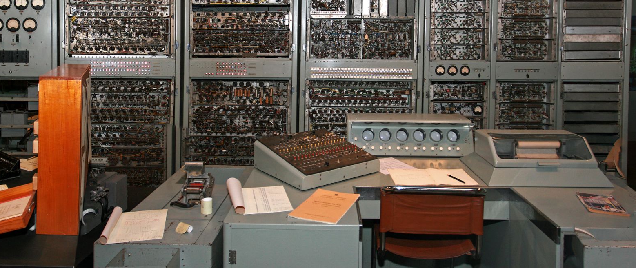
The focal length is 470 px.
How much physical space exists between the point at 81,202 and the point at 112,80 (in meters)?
2.75

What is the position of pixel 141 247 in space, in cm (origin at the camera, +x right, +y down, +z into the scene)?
(-66, 42, 173)

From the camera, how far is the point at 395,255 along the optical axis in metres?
3.02

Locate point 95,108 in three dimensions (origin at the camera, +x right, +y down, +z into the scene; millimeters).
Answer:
(-2081, -235, 4286)

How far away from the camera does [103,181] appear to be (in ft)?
6.97

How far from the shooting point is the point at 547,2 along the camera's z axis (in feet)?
14.7

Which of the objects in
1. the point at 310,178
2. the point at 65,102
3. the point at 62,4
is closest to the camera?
the point at 65,102

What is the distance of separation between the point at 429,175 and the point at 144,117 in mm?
2857

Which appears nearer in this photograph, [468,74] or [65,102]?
[65,102]

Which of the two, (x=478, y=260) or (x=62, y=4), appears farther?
(x=62, y=4)

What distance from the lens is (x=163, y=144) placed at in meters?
4.35

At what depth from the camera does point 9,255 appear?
1.62 meters

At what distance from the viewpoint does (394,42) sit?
441 cm

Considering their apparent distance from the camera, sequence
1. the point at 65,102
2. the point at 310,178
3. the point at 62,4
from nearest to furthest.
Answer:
the point at 65,102
the point at 310,178
the point at 62,4

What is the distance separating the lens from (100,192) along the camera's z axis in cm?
199

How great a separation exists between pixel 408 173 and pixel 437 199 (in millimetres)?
365

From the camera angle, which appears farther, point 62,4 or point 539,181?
point 62,4

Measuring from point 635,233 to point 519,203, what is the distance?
0.45 m

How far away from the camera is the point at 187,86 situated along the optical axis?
167 inches

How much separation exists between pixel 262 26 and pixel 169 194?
2379 millimetres

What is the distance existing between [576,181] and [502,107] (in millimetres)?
2247

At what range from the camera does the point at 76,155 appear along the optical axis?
177 cm

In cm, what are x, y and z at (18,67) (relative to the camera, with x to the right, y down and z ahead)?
(-274, -61, 413)
